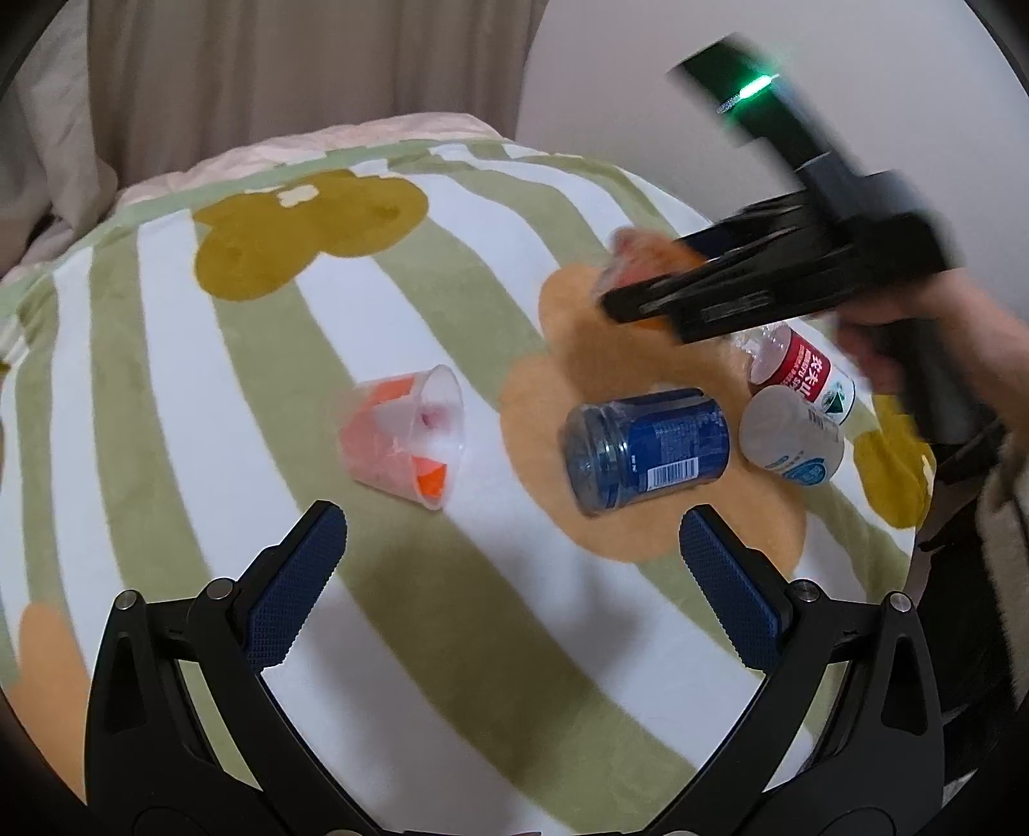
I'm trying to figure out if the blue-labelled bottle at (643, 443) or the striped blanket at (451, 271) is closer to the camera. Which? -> The blue-labelled bottle.
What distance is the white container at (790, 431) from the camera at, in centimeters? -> ~22.6 cm.
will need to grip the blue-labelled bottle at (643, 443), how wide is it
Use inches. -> ~2.2 in.
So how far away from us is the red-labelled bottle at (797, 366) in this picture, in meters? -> ~0.260 m.
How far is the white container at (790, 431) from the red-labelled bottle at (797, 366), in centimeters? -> ~7.1 cm.
